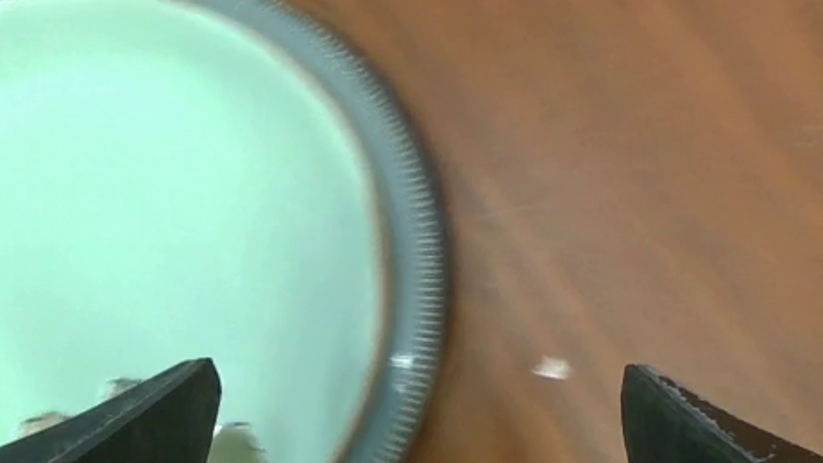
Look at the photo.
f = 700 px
> If you want to line up with the plate at x=138, y=168, is it a left or a right move? Answer in a sentence.
It's left for the plate at x=138, y=168.
> From this vantage point, how far off is the plate at x=138, y=168? Answer in a sentence.
It's about 222 millimetres away.
